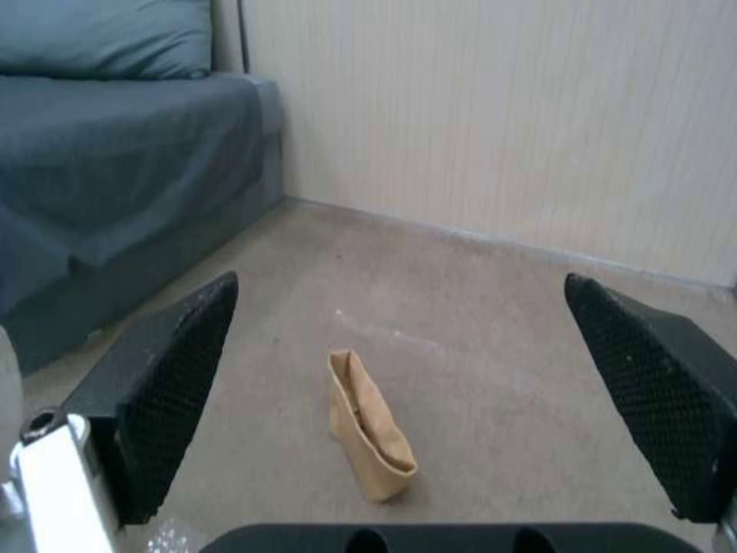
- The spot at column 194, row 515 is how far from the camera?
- 49.0 centimeters.
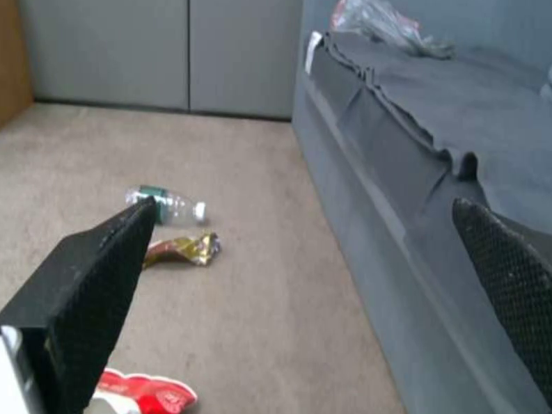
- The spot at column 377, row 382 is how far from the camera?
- 55.1 centimeters.
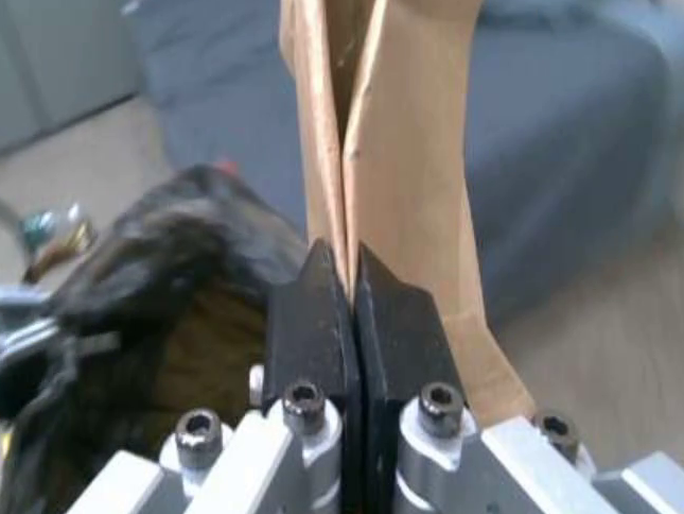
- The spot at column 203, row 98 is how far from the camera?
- 92.7 centimeters.
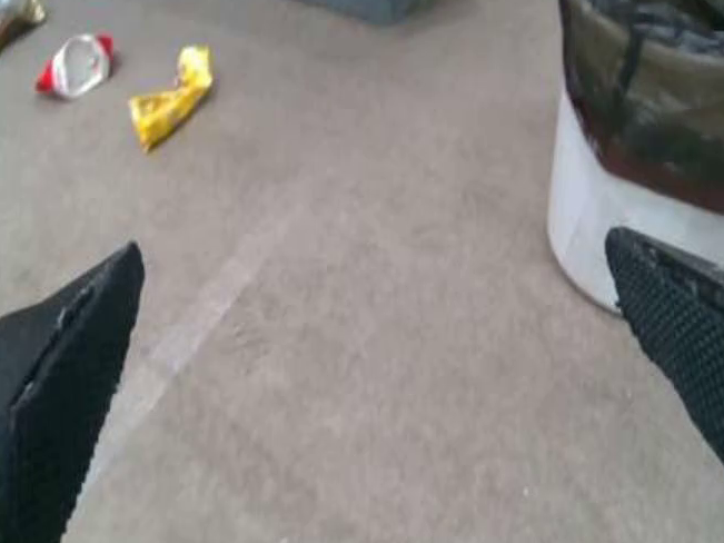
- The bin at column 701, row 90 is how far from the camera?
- 47.1 centimeters.
